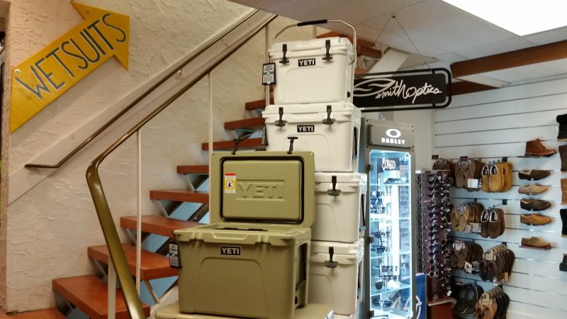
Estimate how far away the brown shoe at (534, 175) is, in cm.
503.5
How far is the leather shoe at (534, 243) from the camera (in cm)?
498.8
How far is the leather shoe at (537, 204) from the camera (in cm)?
500.8
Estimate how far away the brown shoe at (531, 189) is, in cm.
503.1
